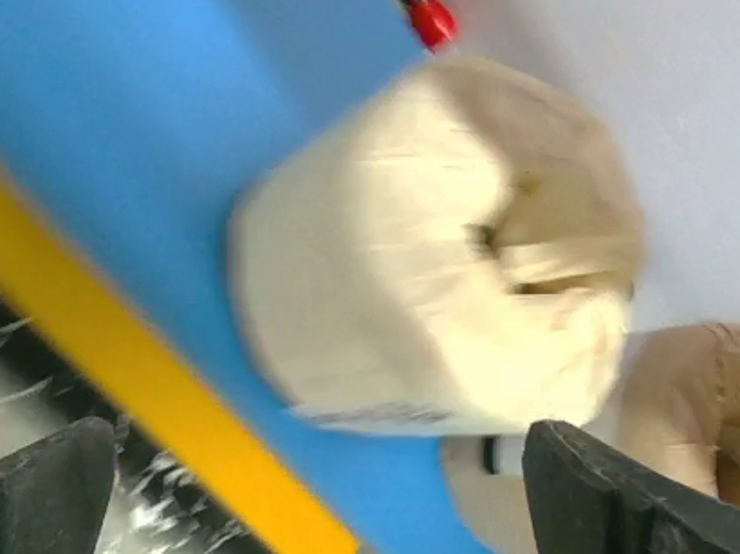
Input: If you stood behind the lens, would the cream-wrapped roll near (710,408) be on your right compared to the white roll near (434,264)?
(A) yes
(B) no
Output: A
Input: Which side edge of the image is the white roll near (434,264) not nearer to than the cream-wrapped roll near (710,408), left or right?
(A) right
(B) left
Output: A
